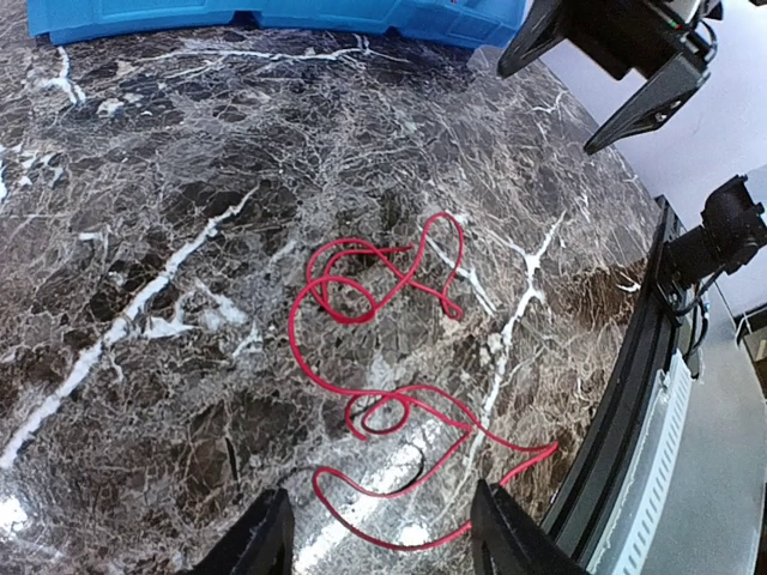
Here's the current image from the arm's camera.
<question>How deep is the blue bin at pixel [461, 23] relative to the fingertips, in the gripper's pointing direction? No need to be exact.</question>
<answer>~35 centimeters</answer>
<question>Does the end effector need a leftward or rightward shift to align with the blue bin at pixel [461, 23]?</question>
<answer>right</answer>
